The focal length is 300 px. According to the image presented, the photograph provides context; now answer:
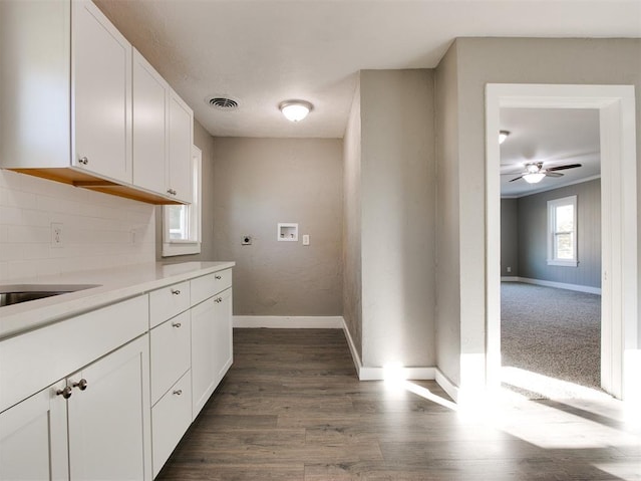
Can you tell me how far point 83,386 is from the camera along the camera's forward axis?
0.85 m

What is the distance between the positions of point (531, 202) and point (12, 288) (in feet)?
33.3

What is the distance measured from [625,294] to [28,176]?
3439 mm

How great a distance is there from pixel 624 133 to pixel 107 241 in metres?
3.43

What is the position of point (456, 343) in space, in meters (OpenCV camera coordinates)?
(0.91, 0.69, 2.03)

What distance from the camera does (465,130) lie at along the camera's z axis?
198cm

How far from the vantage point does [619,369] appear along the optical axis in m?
2.00

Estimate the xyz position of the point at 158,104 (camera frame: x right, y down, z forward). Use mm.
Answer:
(-1048, -878, 1954)

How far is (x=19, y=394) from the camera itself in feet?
2.20

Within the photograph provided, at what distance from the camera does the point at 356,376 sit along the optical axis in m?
2.44

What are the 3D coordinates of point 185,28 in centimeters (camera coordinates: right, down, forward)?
(-86, -135, 192)

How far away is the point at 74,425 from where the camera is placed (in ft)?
2.73

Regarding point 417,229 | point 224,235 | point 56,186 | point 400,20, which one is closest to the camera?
point 56,186

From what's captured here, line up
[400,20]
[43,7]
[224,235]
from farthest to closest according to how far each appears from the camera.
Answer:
[224,235]
[400,20]
[43,7]

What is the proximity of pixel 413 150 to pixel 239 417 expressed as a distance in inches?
88.0

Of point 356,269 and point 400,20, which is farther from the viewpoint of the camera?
point 356,269

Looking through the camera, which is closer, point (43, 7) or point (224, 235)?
point (43, 7)

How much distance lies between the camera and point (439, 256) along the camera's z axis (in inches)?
91.0

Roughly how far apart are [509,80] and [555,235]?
7408mm

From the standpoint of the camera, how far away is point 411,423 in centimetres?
179

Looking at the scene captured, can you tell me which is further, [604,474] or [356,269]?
[356,269]

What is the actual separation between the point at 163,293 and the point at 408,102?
7.19ft

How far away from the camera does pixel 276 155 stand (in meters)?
3.88
